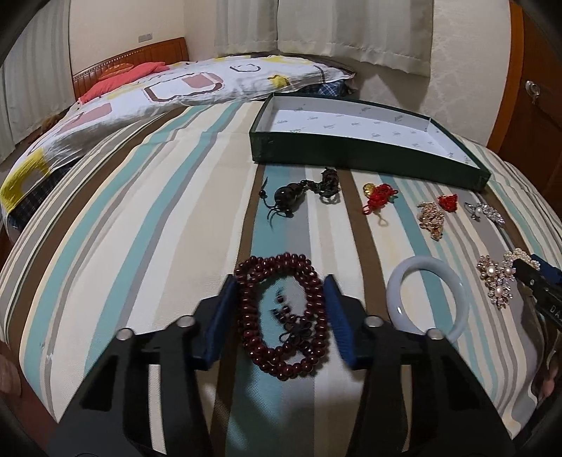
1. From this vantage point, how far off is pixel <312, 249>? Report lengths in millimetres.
approx. 147 millimetres
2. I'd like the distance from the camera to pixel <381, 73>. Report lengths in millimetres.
approx. 738 millimetres
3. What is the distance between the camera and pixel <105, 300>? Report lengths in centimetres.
approx. 11 centimetres
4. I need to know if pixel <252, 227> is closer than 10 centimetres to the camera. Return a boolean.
false
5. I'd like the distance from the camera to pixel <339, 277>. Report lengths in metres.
approx. 0.13 metres
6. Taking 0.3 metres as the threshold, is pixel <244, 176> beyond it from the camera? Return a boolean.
false
